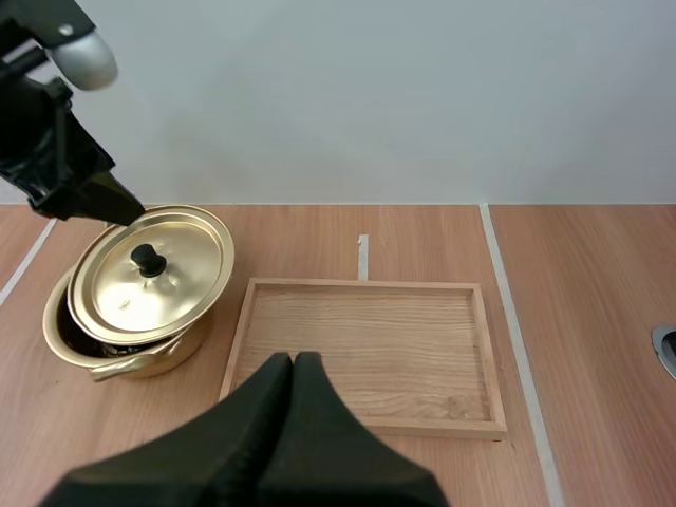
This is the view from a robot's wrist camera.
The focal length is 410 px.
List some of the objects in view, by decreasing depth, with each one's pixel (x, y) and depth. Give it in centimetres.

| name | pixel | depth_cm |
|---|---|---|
| wooden tray | [405, 358] | 41.8 |
| gold pot lid | [147, 280] | 41.4 |
| gold pot | [62, 335] | 39.0 |

